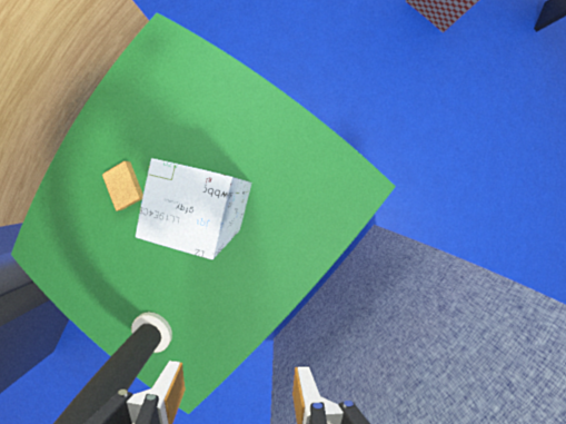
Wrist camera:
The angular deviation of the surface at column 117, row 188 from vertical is 90 deg.
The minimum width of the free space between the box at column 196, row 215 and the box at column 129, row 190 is 10.7 cm.
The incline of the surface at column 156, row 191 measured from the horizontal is 0 deg.
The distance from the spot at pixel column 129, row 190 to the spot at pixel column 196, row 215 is 29.7 cm.
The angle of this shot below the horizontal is 86 deg.
